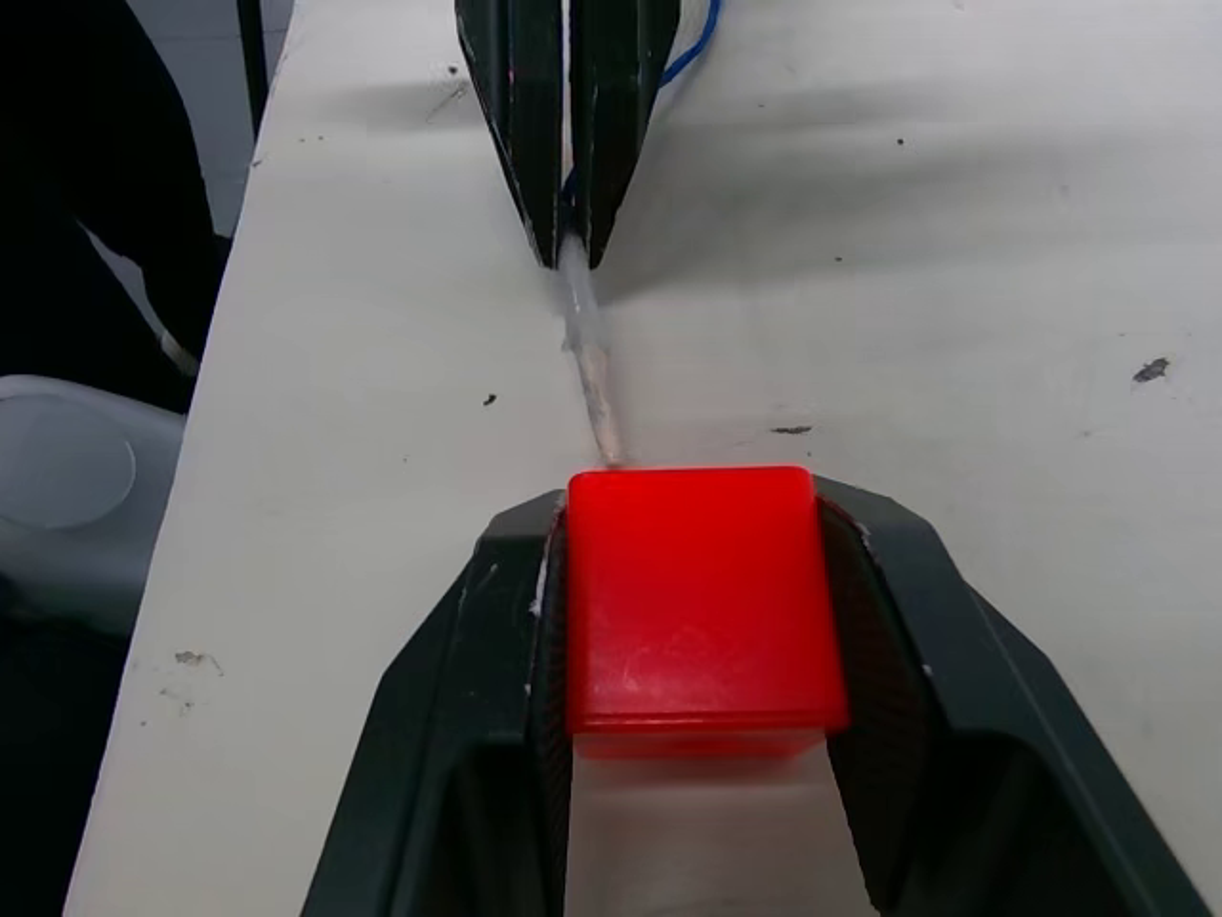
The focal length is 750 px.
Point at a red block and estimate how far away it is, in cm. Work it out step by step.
Location: (701, 631)
Endpoints: (569, 612), (829, 612)
Size in the image = 829 - 569 = 260 px
Physical size ≈ 2.7 cm
Depth = focal length · physical size / size in the image = 750 · 2.7 / 260 = 7.8 cm
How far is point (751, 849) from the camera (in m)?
0.090
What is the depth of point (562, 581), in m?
0.080
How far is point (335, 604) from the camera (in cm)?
11.1
